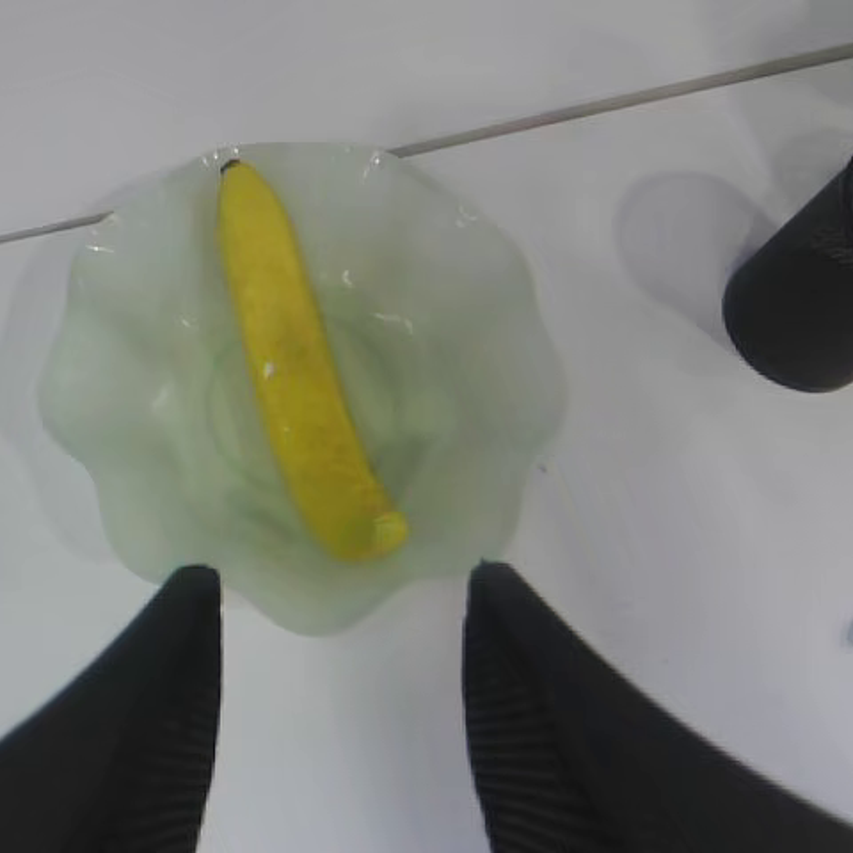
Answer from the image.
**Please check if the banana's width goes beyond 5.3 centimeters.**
No.

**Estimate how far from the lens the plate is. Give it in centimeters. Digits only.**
41.0

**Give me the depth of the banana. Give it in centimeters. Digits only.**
38.2

